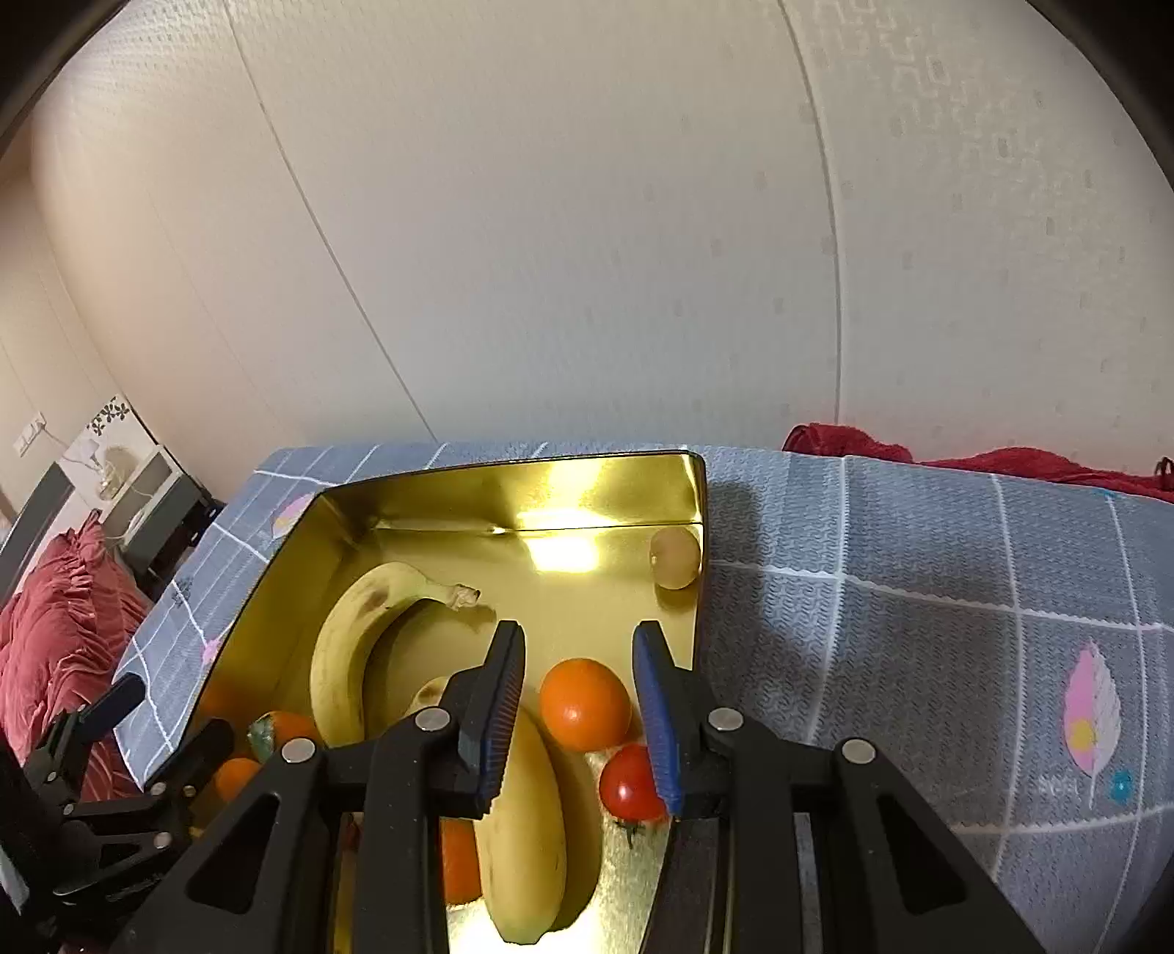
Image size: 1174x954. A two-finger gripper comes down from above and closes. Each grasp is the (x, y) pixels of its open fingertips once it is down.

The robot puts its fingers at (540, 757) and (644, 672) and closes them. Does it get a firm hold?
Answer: Yes

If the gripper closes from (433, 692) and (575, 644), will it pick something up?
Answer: No

